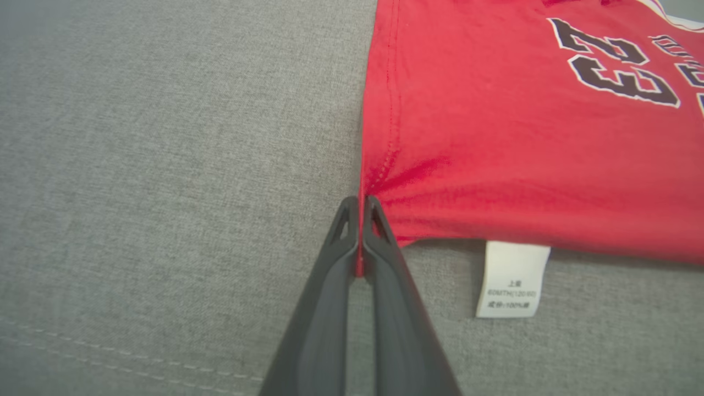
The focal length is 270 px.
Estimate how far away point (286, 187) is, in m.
0.121
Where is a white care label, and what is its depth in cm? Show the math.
Location: (511, 278)
Edge pixels: (507, 318), (519, 243)
Size in the image = √((519 - 507)² + (318 - 243)²) = 76 px
Actual size ≈ 3.1 cm
Depth = focal length · actual size / size in the image = 270 · 3.1 / 76 = 11.0 cm
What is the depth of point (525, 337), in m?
0.106
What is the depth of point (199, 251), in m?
0.107
